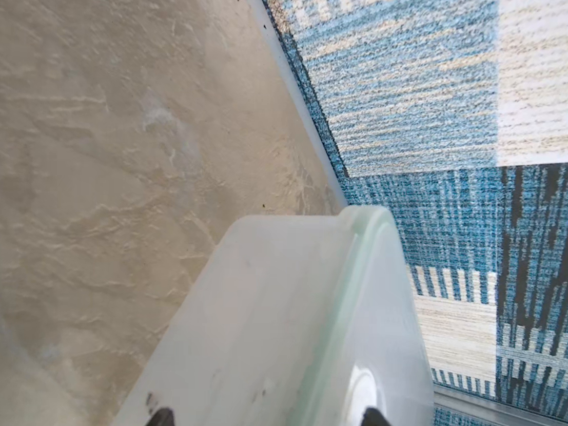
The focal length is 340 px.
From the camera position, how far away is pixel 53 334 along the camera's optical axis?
10.1 centimetres

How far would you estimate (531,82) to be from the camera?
199mm

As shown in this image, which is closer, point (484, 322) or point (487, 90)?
point (487, 90)

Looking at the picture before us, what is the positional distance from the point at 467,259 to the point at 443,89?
199 millimetres

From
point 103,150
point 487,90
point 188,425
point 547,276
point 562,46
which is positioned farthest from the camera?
point 547,276

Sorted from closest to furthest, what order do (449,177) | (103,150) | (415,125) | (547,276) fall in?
(103,150) → (415,125) → (449,177) → (547,276)

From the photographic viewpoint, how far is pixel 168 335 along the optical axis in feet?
0.445

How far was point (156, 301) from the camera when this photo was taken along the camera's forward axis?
134 millimetres

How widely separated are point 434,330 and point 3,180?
1.744 ft

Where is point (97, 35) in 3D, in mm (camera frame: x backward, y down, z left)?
(-116, -56, 63)

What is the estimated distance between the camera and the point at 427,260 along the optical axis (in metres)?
0.380

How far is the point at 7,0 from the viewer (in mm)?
94

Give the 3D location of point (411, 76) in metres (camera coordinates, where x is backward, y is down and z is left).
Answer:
(-0.219, -0.078, -0.078)

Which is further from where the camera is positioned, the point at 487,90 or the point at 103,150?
the point at 487,90

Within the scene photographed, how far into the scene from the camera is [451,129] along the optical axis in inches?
9.53

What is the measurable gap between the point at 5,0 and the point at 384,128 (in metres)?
0.224

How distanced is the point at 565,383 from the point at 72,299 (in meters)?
0.616

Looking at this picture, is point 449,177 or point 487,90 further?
point 449,177

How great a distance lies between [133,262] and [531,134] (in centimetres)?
24.3

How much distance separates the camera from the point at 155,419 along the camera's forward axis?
0.283 feet

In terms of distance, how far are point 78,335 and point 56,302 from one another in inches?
0.52

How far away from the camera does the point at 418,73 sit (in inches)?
8.49

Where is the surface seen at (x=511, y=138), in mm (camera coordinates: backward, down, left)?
(-234, -45, -148)
